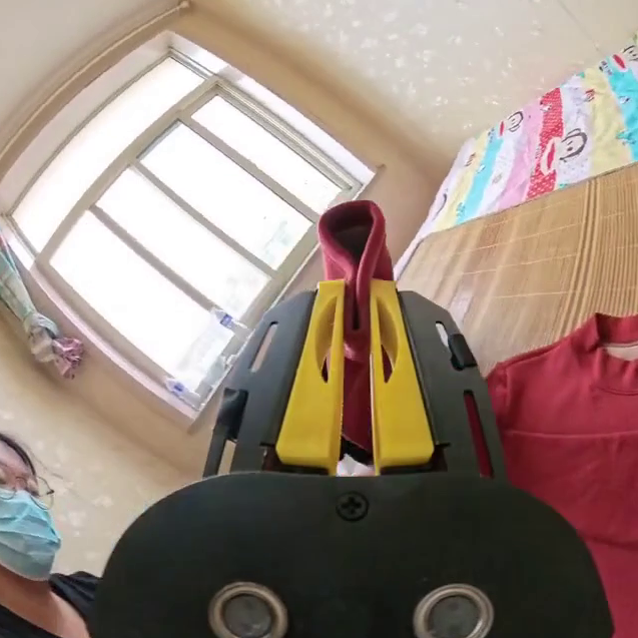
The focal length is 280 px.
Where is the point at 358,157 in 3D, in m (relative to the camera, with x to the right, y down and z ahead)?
(0.235, -1.043, 1.628)

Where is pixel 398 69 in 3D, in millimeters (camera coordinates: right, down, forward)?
(403, -1379, 1133)

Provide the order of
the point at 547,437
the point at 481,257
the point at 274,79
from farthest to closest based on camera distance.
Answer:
the point at 274,79 > the point at 481,257 > the point at 547,437

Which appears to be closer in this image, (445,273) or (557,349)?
(557,349)

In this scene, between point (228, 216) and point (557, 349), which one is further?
point (228, 216)

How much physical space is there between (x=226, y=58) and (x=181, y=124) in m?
0.575

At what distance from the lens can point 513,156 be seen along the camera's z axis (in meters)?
0.761

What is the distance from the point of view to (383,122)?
1.565 metres

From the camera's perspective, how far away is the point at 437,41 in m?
0.853

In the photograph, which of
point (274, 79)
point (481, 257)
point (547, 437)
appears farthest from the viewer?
point (274, 79)

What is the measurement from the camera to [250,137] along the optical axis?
1702 millimetres

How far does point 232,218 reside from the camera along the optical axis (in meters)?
1.689

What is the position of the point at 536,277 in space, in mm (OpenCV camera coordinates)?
(441, -75, 460)

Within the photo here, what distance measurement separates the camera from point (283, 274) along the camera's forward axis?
5.576 feet

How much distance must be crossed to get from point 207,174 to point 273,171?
449 millimetres

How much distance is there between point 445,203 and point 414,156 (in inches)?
34.29

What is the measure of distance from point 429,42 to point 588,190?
3.890ft

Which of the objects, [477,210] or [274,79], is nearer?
[477,210]

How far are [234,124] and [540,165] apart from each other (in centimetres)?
191.5

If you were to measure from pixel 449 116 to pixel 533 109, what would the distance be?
583mm

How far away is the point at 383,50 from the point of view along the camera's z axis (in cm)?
106.3

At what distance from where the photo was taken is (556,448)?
264mm

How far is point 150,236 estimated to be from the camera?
157.9 cm
